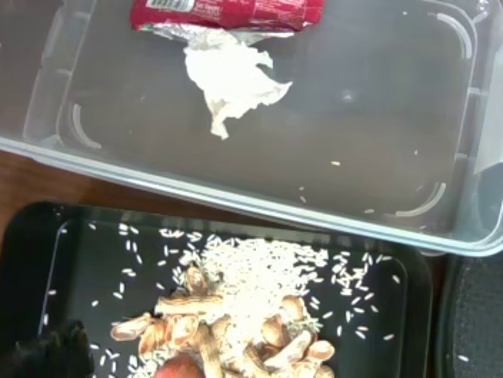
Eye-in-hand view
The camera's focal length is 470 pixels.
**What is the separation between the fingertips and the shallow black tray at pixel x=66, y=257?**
29.8 cm

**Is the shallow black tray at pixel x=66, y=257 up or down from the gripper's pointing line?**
down

